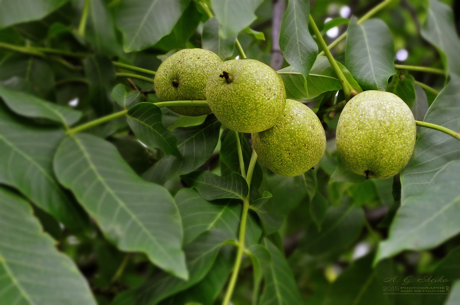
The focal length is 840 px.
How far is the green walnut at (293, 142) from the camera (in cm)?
48.2
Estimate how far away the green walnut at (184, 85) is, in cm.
50.1
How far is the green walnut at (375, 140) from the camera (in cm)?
46.6
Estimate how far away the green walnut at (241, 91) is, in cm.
46.7
